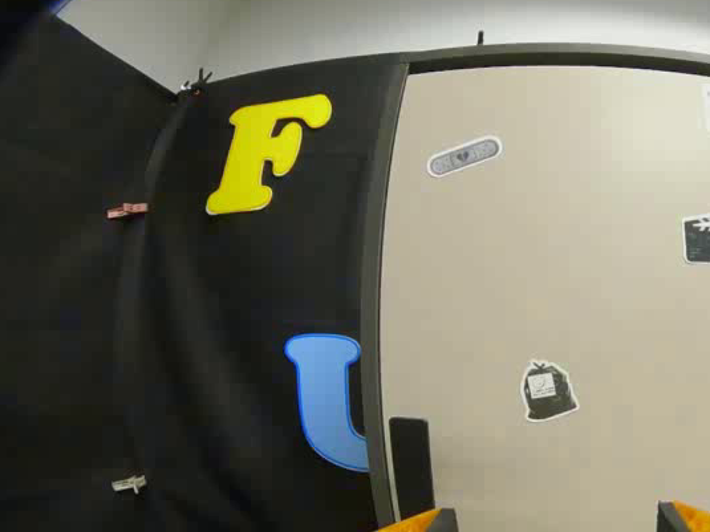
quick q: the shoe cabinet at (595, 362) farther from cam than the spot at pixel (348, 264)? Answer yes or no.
no
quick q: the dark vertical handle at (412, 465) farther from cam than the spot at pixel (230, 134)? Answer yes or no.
no
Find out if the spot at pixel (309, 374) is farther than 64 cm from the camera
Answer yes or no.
yes
